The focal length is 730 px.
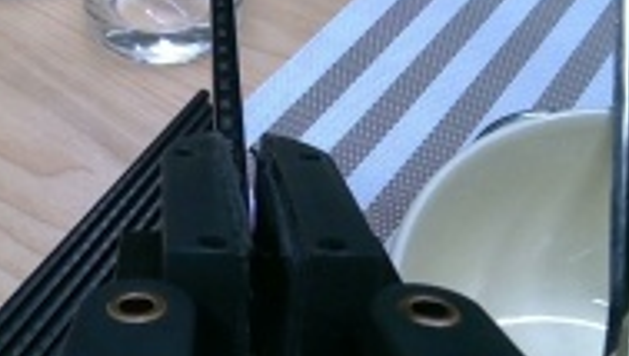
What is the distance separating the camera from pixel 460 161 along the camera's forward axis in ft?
0.55

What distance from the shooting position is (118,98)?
26.1 cm

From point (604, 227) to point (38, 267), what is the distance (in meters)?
0.16

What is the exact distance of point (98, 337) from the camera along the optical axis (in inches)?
2.50

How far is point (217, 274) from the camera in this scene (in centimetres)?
7.7

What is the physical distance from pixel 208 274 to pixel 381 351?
0.064 feet

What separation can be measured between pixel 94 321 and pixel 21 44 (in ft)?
0.78

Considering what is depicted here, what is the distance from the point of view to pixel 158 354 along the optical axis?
0.06m

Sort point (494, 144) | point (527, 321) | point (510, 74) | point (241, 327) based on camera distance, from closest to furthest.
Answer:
1. point (241, 327)
2. point (494, 144)
3. point (527, 321)
4. point (510, 74)

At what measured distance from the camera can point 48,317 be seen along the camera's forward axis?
20.2cm

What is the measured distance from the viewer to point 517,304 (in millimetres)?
209

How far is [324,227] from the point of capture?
8.3 cm

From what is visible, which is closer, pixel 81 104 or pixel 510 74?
pixel 81 104

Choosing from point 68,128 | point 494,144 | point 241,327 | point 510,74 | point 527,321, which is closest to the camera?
point 241,327

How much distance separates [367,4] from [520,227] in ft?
0.46

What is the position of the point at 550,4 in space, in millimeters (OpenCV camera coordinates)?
(93, -70, 313)

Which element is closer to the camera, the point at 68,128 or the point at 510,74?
the point at 68,128

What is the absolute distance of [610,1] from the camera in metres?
0.32

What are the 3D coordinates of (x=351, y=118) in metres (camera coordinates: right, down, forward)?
(0.012, -0.022, 0.266)

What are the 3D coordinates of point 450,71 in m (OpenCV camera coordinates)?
(0.049, -0.040, 0.285)

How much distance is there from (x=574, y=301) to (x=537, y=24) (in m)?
0.14

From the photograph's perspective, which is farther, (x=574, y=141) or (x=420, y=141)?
(x=420, y=141)

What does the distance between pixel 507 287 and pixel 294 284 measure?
141 millimetres
